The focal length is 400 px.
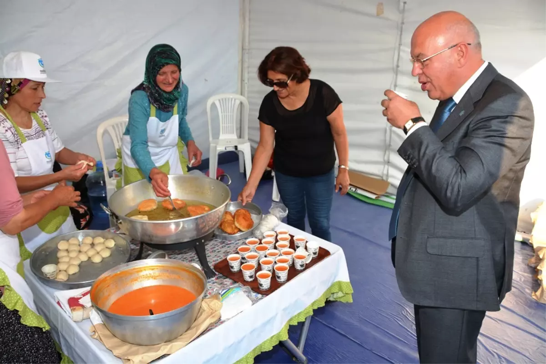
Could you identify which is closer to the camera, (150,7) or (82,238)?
(82,238)

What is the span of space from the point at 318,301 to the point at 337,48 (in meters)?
3.74

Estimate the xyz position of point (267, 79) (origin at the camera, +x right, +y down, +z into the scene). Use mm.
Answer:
(-31, -616, 2404)

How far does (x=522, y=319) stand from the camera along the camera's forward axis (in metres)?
2.77

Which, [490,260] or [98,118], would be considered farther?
[98,118]

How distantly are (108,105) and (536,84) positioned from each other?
436 cm

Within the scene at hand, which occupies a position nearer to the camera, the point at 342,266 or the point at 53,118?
the point at 342,266

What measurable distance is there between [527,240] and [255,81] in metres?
4.00

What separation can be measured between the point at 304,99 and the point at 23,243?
5.71 ft

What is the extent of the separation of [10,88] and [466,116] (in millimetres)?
2165

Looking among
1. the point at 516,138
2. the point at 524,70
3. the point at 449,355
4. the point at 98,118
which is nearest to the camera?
the point at 516,138

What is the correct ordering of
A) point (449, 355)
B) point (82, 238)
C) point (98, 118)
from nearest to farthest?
point (449, 355) < point (82, 238) < point (98, 118)

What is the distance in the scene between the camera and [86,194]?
4289 millimetres

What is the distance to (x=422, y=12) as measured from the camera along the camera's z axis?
4094 mm

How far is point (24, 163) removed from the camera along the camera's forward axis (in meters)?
2.19

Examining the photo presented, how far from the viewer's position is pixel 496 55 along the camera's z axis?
12.5 feet

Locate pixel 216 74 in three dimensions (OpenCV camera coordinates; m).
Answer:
(-0.79, -1.51, 5.60)

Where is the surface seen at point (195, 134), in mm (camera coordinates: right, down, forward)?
(-1068, -662, 5535)

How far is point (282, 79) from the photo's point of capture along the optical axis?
7.70 ft

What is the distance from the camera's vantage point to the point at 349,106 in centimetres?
498

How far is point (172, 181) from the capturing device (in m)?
2.10

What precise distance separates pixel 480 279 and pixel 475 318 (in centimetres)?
22

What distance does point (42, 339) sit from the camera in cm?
155
